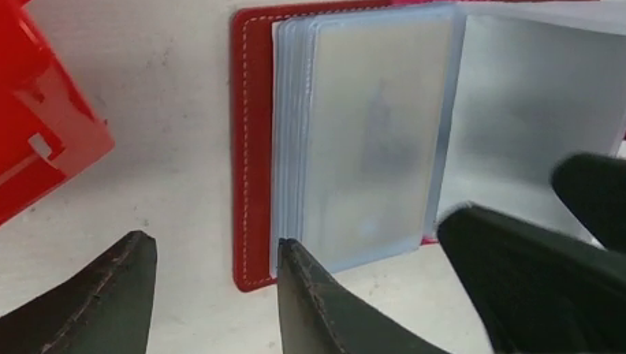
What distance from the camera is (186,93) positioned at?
18.5 cm

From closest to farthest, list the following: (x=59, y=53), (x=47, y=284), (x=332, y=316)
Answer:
1. (x=332, y=316)
2. (x=59, y=53)
3. (x=47, y=284)

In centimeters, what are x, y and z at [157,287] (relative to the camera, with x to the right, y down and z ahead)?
(-5.6, 4.0, 20.8)

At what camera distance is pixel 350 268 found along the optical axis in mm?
243

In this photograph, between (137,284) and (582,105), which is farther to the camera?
(582,105)

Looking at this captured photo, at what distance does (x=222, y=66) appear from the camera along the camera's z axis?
0.188 meters

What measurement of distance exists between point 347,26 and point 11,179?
0.116 metres

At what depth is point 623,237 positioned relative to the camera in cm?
19.0

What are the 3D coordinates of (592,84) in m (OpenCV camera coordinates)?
(0.092, -0.031, 0.209)

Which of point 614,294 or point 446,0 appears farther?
point 446,0

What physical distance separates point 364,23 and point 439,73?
3.9 cm

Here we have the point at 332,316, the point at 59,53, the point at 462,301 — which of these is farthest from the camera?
the point at 462,301

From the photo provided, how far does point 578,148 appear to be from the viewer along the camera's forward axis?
0.712ft

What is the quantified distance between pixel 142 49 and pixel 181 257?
7.6 cm

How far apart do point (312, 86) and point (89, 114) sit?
0.094m

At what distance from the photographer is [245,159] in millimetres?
204

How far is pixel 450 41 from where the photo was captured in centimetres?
21.9

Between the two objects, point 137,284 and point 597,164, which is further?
point 597,164

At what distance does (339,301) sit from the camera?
0.100 metres

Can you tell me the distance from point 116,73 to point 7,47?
88 mm

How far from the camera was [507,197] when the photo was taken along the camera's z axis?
0.772 ft

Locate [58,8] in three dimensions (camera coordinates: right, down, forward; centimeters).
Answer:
(-7.1, -4.7, 15.6)
